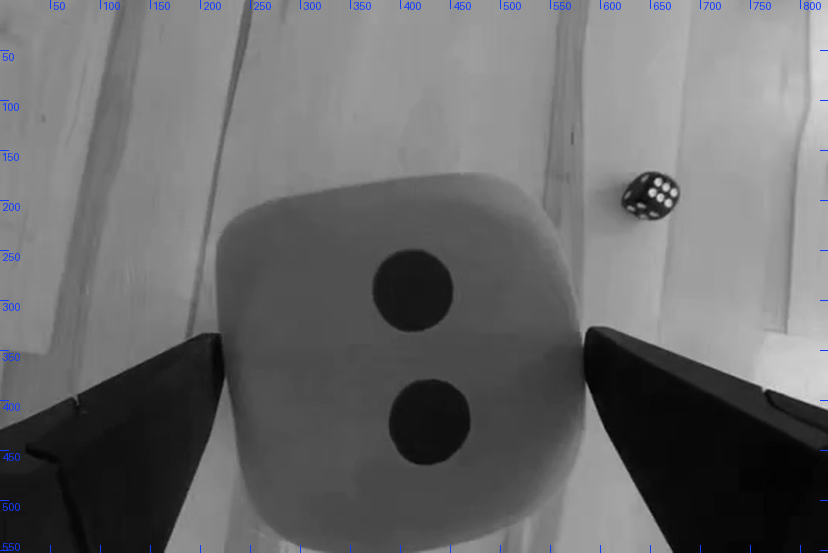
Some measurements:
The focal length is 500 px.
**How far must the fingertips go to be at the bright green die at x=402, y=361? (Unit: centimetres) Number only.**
0.7

